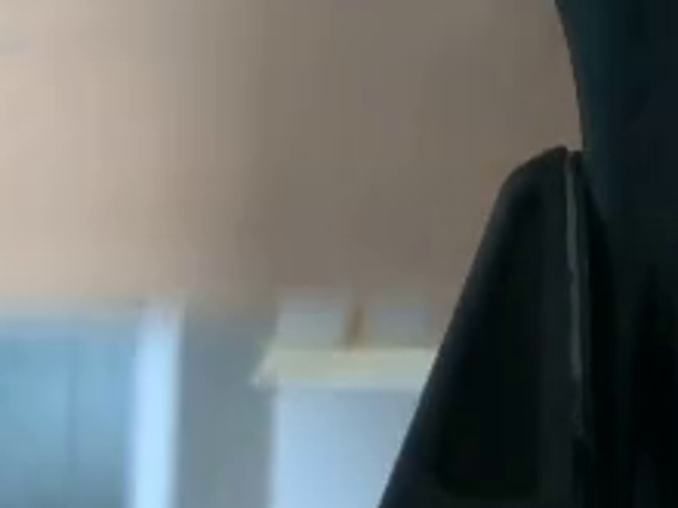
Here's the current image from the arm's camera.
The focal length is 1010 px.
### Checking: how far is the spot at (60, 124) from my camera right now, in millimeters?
Maybe 221mm.

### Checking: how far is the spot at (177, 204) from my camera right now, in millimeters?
Maybe 213mm.

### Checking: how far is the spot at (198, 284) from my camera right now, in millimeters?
Maybe 210mm.

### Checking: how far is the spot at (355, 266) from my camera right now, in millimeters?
Maybe 204mm.

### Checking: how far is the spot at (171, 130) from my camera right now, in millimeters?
Maybe 216mm.

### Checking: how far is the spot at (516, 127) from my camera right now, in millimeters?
Maybe 201mm.

